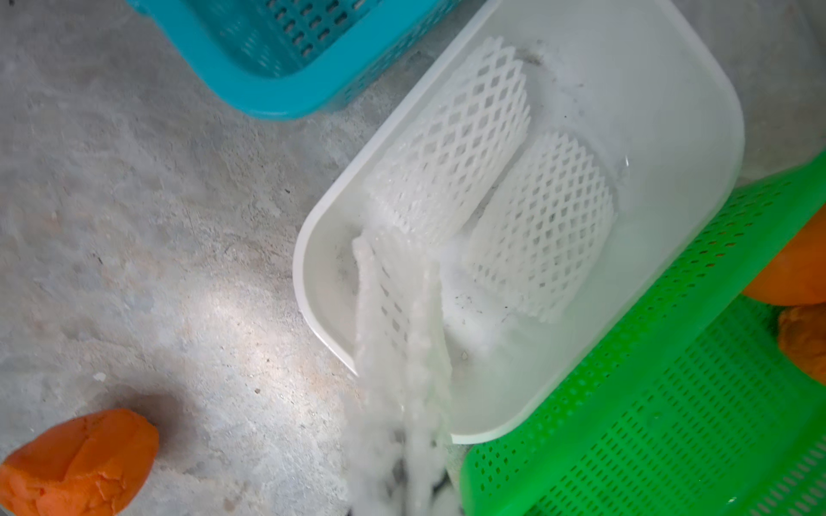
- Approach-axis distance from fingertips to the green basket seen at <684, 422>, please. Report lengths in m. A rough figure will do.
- 0.10 metres.
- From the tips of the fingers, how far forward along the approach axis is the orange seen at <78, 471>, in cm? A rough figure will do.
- 4 centimetres.
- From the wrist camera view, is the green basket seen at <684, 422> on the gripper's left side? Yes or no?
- No.
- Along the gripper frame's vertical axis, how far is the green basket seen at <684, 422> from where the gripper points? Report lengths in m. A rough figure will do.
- 0.12 metres down.
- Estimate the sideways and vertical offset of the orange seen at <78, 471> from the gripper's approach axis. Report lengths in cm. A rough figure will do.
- 20 centimetres to the left, 9 centimetres down.
